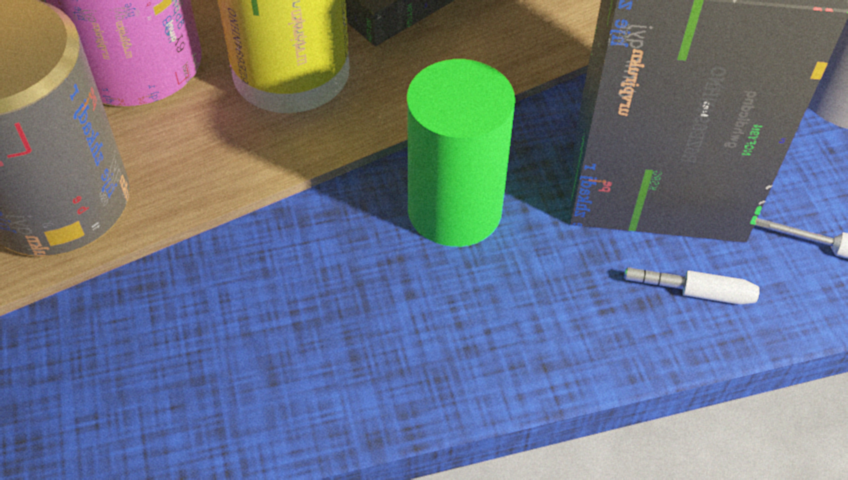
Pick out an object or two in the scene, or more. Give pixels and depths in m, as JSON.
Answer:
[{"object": "plug", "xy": [700, 285], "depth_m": 0.509}]

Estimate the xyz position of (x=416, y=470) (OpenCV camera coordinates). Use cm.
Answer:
(-0.3, 10.7, 48.3)

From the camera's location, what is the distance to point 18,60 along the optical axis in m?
0.447

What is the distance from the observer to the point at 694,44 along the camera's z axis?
43.3cm

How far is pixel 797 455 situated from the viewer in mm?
1150

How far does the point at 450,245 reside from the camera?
53.4 centimetres

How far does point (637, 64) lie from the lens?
17.57 inches

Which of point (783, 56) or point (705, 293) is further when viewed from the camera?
point (705, 293)

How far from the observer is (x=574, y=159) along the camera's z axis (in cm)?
56.1

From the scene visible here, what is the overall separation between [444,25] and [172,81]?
164 mm

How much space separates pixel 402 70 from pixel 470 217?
0.125 meters

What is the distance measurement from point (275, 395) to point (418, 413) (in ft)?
0.220

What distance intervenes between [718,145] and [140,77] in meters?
0.302

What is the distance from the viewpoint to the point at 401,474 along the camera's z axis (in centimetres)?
48.2

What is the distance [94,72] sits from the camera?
556 mm

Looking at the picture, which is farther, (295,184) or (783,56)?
(295,184)

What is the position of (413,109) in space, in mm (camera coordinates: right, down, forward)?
(-5, -60, 476)

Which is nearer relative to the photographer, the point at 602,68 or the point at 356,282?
the point at 602,68
